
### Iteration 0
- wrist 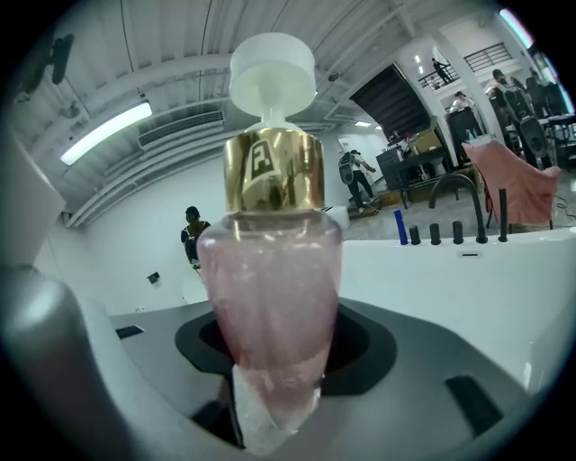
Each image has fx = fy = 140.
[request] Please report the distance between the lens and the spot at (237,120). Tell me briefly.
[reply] 7.1 feet from the camera.
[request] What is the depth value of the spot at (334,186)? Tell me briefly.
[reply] Looks like 11.9 feet.
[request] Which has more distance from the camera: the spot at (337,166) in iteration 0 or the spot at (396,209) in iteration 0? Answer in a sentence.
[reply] The spot at (337,166) in iteration 0 lies farther out.

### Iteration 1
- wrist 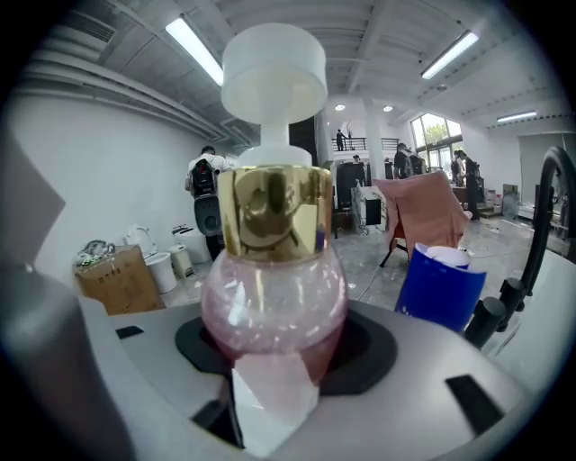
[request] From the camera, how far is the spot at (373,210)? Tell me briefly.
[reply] About 6.7 feet.
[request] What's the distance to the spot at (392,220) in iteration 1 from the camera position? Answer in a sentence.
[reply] The depth is 3.0 feet.
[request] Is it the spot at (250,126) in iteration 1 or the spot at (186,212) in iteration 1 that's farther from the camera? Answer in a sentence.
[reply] The spot at (250,126) in iteration 1 is deeper.
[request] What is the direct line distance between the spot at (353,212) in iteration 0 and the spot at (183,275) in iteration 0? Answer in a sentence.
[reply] I'd say 12.4 feet.
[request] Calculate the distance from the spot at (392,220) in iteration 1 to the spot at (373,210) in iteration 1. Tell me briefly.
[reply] About 4.3 feet.
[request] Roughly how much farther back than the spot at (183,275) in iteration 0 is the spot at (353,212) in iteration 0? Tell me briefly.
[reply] 4.2 feet, approximately.
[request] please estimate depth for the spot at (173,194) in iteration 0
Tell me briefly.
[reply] Depth: 6.4 feet.
